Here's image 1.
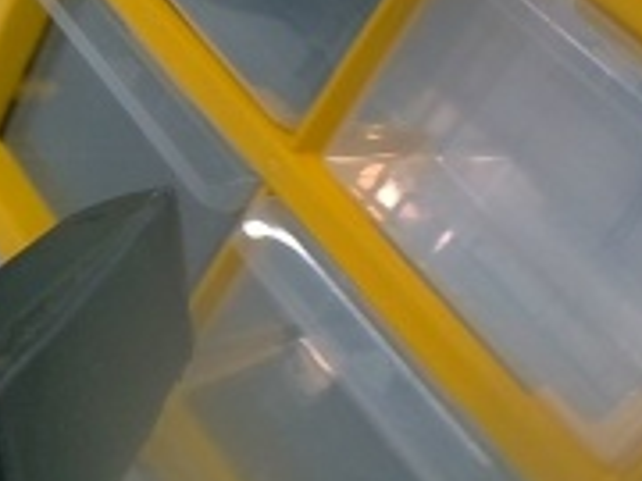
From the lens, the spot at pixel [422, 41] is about 7.7 inches away.
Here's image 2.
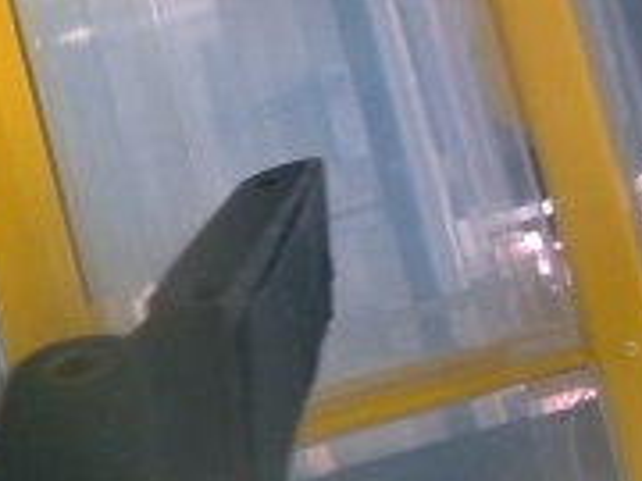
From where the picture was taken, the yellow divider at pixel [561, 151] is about 4.8 inches away.
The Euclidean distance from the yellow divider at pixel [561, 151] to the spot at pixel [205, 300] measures 2.8 inches.
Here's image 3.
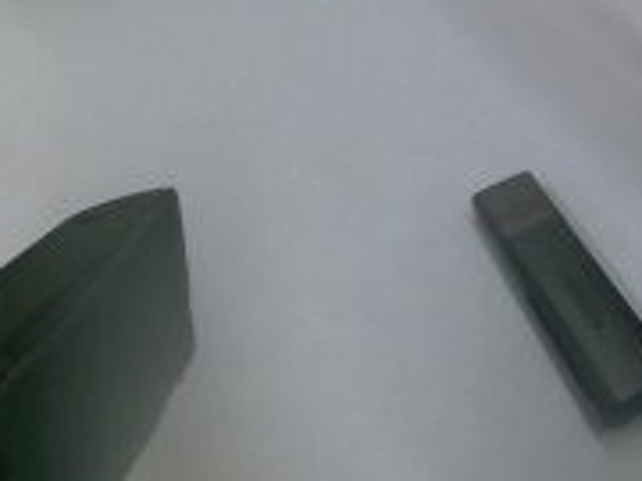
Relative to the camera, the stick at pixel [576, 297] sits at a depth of 6.2 inches.
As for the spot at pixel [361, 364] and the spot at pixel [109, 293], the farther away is the spot at pixel [361, 364].
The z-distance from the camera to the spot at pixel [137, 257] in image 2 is 5.8 inches.
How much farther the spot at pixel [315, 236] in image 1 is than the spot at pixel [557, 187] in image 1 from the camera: 1.5 inches.
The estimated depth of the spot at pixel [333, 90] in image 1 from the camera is 8.2 inches.
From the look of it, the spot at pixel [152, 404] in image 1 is 3.6 inches from the camera.
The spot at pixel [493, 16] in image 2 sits 4.9 inches from the camera.
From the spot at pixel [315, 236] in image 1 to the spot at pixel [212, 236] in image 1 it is 1.7 inches.
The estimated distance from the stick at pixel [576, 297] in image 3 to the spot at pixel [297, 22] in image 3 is 5.1 inches.
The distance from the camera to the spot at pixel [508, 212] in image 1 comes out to 7.3 inches.
